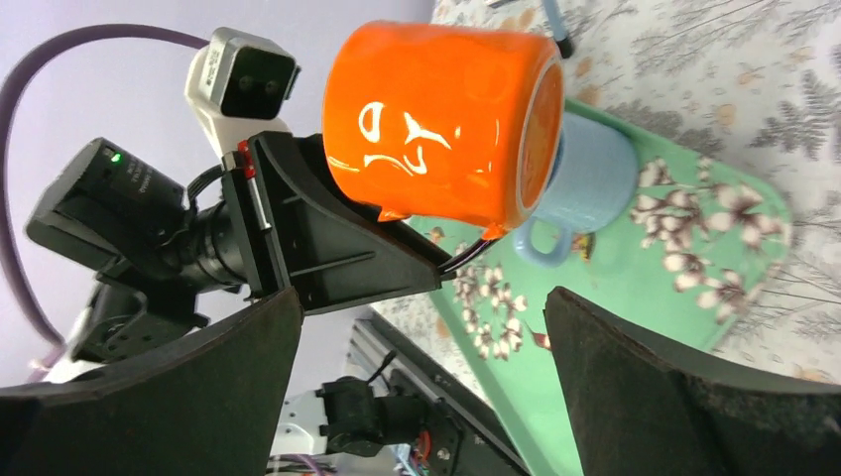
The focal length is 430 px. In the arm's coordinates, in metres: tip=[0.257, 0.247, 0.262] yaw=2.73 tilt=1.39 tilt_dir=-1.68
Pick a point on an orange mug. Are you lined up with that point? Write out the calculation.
Orange mug: pixel (442, 113)
Where the gripper would land if lowered vertically: (775, 337)
Offset right in the image: about 0.016 m (as if seen from straight overhead; perspective puts the point's pixel left of the landing spot)
Offset up in the image: about 0.065 m
Image right, in the arm's axes = (cos(yaw), sin(yaw)) = (cos(2.73), sin(2.73)) = (-0.916, 0.400)
Image up, in the arm's axes = (-sin(yaw), cos(yaw)) = (-0.400, -0.916)
Move = offset right * image right + offset up * image up = 0.016 * (-0.916, 0.400) + 0.065 * (-0.400, -0.916) = (-0.041, -0.053) m
Goal = tip + move = (0.257, 0.247) + (-0.041, -0.053) = (0.216, 0.194) m
Length of the move = sqrt((-0.041)^2 + (-0.053)^2) = 0.067 m
Lined up (within 0.02 m)? 0.067 >= 0.02, so no
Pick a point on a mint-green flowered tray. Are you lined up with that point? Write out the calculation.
Mint-green flowered tray: pixel (684, 258)
Where the gripper would land if lowered vertically: (775, 337)
Offset right in the image: about -0.042 m
Offset up in the image: about 0.064 m
Image right, in the arm's axes = (cos(yaw), sin(yaw)) = (cos(2.73), sin(2.73)) = (-0.916, 0.400)
Image up, in the arm's axes = (-sin(yaw), cos(yaw)) = (-0.400, -0.916)
Move = offset right * image right + offset up * image up = -0.042 * (-0.916, 0.400) + 0.064 * (-0.400, -0.916) = (0.013, -0.075) m
Goal = tip + move = (0.257, 0.247) + (0.013, -0.075) = (0.270, 0.172) m
Length of the move = sqrt(0.013^2 + (-0.075)^2) = 0.076 m
Lined up (within 0.02 m)? 0.076 >= 0.02, so no
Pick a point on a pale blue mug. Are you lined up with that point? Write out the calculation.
Pale blue mug: pixel (594, 174)
Where the gripper would land if lowered vertically: (775, 337)
Offset right in the image: about -0.067 m
Offset up in the image: about 0.132 m
Image right, in the arm's axes = (cos(yaw), sin(yaw)) = (cos(2.73), sin(2.73)) = (-0.916, 0.400)
Image up, in the arm's axes = (-sin(yaw), cos(yaw)) = (-0.400, -0.916)
Move = offset right * image right + offset up * image up = -0.067 * (-0.916, 0.400) + 0.132 * (-0.400, -0.916) = (0.009, -0.148) m
Goal = tip + move = (0.257, 0.247) + (0.009, -0.148) = (0.266, 0.099) m
Length of the move = sqrt(0.009^2 + (-0.148)^2) = 0.148 m
Lined up (within 0.02 m)? 0.148 >= 0.02, so no
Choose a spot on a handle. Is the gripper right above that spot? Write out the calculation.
Handle: pixel (547, 260)
Where the gripper would land if lowered vertically: (775, 337)
Offset right in the image: about -0.136 m
Offset up in the image: about 0.081 m
Image right, in the arm's axes = (cos(yaw), sin(yaw)) = (cos(2.73), sin(2.73)) = (-0.916, 0.400)
Image up, in the arm's axes = (-sin(yaw), cos(yaw)) = (-0.400, -0.916)
Move = offset right * image right + offset up * image up = -0.136 * (-0.916, 0.400) + 0.081 * (-0.400, -0.916) = (0.092, -0.129) m
Goal = tip + move = (0.257, 0.247) + (0.092, -0.129) = (0.349, 0.118) m
Length of the move = sqrt(0.092^2 + (-0.129)^2) = 0.158 m
Lined up (within 0.02 m)? 0.158 >= 0.02, so no
